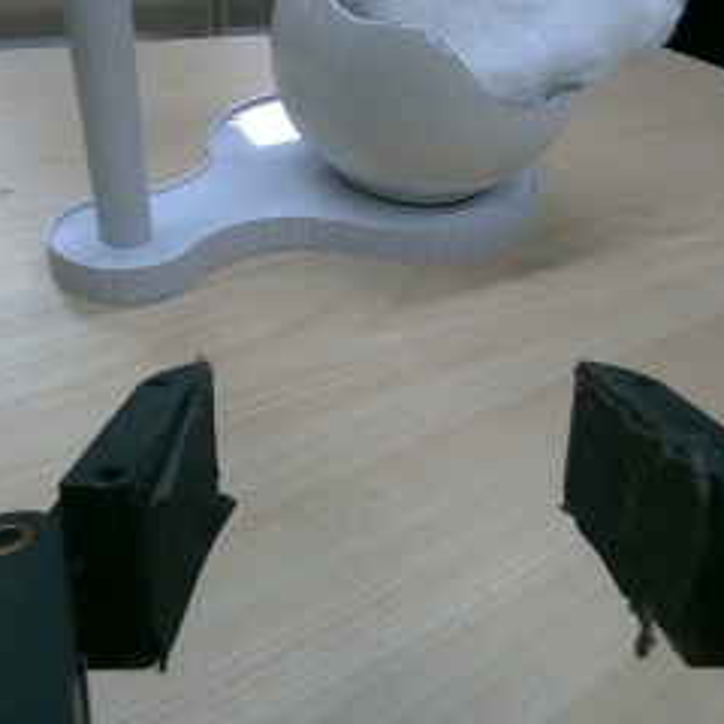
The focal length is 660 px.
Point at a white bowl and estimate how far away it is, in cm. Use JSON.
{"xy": [390, 110], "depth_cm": 24.3}
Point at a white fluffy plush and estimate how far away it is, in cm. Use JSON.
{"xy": [538, 46], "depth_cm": 25.4}
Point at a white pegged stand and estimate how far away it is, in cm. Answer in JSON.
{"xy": [140, 239], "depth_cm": 24.6}
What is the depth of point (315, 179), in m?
0.302
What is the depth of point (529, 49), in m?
0.253
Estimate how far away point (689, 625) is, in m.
0.073
